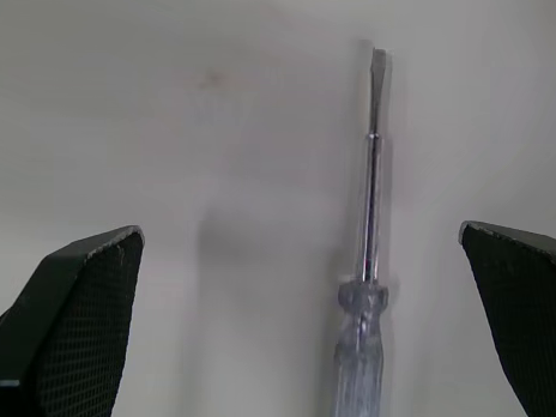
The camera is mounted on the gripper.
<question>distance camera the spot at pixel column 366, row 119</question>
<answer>0.127 meters</answer>
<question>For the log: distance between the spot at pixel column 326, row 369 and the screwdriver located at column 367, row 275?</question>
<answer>0.027 meters</answer>
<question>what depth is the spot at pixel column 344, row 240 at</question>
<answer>0.126 meters</answer>
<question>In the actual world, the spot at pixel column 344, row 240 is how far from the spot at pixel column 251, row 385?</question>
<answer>0.046 meters</answer>
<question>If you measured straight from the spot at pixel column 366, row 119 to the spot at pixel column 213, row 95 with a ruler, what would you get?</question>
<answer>0.042 meters</answer>
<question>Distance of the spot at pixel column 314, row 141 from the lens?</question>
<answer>0.127 meters</answer>
